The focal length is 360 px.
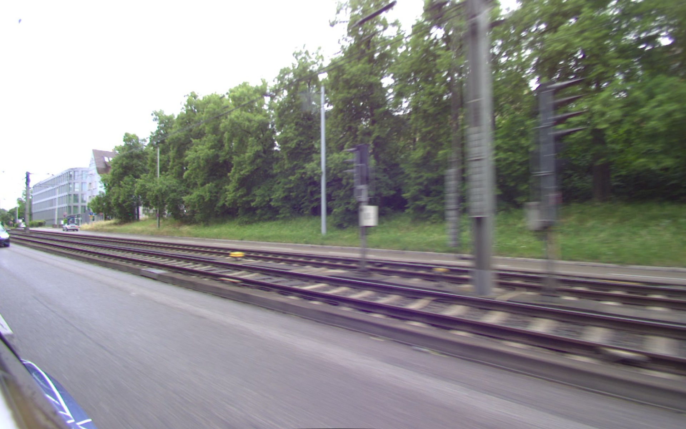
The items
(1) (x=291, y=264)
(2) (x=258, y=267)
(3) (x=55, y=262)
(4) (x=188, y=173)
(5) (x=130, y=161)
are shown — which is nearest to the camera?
(2) (x=258, y=267)

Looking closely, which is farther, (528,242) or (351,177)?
(351,177)

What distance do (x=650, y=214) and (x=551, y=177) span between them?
558 inches

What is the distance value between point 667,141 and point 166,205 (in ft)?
165

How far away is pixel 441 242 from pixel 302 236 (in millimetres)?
10767

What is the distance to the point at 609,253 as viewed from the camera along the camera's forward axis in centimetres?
1424

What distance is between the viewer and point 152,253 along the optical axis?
1724cm

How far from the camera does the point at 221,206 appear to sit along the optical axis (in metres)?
37.4

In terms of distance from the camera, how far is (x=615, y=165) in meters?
27.7

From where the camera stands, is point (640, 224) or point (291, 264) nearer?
point (291, 264)

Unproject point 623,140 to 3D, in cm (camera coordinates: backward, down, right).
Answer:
(-2524, -501, 2023)

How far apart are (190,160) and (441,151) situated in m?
27.3

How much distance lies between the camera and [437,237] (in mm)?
19832

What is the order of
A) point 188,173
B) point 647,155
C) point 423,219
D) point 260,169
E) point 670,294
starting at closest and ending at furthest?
1. point 670,294
2. point 647,155
3. point 423,219
4. point 260,169
5. point 188,173

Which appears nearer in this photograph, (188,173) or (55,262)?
(55,262)

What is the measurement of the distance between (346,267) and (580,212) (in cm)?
1429

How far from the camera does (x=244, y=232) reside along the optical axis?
105 ft

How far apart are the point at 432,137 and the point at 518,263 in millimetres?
11567

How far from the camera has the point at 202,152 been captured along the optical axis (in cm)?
3822

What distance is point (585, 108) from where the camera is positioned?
238 inches

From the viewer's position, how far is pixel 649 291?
23.8 ft

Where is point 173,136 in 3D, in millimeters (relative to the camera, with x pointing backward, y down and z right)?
(-43497, -9103, -20011)

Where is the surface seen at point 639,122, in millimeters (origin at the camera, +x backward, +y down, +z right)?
(-15088, -3728, 12777)
